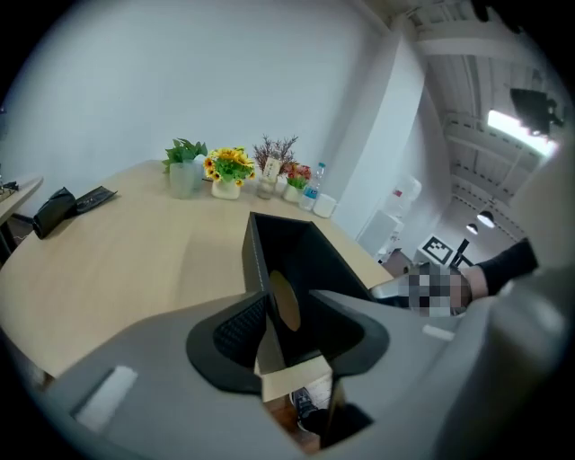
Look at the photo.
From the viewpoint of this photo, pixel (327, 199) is 23.1 inches away.
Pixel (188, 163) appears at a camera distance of 13.3 inches.
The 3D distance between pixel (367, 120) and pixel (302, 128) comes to 19.6 inches.
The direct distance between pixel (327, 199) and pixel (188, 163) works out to 21.6 inches.
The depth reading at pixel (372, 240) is 54.1 inches.
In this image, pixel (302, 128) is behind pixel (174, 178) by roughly 21.0 inches.
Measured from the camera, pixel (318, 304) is 3.7 inches away.
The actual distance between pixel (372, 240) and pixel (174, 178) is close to 66.2 inches.
